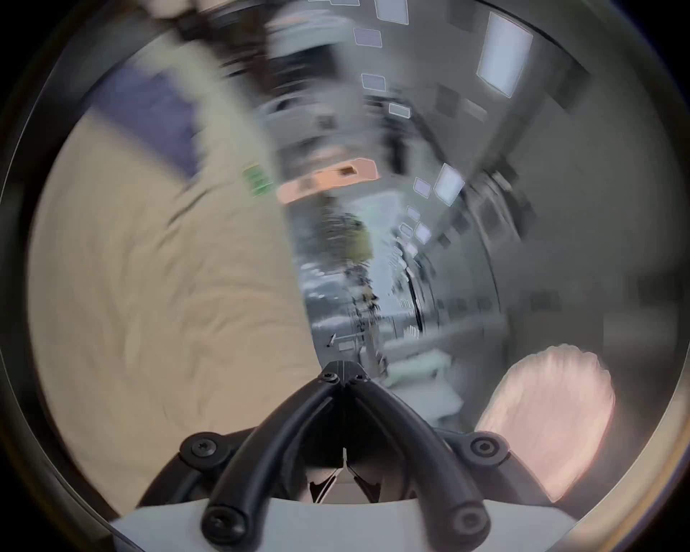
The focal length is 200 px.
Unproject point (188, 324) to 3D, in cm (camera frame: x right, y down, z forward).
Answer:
(-32.7, 10.1, 33.7)

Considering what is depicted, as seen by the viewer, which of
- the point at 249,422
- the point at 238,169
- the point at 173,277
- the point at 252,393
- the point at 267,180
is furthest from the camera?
the point at 267,180

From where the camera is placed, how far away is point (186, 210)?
0.359 m

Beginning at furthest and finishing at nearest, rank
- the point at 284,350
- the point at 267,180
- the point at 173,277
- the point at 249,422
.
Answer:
the point at 267,180, the point at 284,350, the point at 249,422, the point at 173,277

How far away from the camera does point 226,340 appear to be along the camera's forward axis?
0.457 metres

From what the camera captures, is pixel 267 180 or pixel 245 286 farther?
pixel 267 180

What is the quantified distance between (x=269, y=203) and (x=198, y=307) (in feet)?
2.089

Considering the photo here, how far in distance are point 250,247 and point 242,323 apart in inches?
10.25

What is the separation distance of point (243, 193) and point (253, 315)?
0.428 meters

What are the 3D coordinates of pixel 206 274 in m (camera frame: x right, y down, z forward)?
(-0.333, -0.005, 0.418)

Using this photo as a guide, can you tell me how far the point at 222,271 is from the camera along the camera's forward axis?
48.6 cm

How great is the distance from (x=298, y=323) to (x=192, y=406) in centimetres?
74.8

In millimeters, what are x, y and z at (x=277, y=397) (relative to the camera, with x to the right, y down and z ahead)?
(-252, 451, 649)

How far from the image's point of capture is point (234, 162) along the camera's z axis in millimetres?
580

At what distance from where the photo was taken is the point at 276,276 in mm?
838

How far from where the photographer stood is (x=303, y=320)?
1.112m

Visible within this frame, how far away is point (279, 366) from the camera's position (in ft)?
2.364

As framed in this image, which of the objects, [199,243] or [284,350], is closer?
[199,243]

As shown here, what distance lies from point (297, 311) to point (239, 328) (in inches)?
20.54

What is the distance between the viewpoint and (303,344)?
3.419ft

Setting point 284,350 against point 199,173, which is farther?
point 284,350

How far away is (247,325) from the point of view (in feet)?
1.850

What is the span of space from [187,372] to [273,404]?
0.405 m
